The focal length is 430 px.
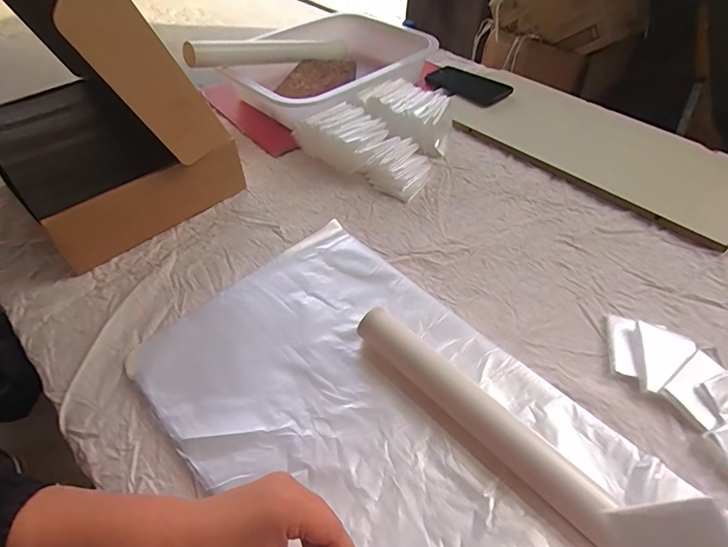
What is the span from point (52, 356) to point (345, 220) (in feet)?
1.257

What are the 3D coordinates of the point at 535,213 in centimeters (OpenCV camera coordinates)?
(24.8, -8.6, 62.7)

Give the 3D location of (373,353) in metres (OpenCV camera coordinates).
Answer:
(0.010, 0.082, 0.450)

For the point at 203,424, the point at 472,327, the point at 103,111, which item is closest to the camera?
the point at 203,424

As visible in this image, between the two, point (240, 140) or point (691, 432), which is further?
point (240, 140)

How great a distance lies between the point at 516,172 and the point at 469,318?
30.6cm

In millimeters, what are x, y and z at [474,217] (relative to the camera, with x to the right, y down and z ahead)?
(159, -80, 623)

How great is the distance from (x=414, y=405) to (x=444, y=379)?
0.127 feet

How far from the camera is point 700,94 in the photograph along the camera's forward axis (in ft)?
4.783

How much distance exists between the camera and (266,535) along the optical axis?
0.266 meters

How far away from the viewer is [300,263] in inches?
21.49

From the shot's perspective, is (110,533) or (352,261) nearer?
(110,533)

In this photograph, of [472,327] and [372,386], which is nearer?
[372,386]

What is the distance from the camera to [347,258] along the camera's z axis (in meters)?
0.557

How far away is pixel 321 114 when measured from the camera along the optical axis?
0.681 meters

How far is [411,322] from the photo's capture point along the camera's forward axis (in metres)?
0.485

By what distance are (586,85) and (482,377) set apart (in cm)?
137.3

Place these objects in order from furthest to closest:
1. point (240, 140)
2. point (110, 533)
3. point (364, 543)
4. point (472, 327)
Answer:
point (240, 140)
point (472, 327)
point (364, 543)
point (110, 533)

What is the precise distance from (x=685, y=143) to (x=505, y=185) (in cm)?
34.2

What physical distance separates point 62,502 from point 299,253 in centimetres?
34.0

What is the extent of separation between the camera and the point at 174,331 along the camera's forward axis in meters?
0.484

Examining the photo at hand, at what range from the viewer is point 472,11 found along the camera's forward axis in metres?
1.746

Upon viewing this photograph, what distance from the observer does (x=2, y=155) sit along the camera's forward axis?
576mm
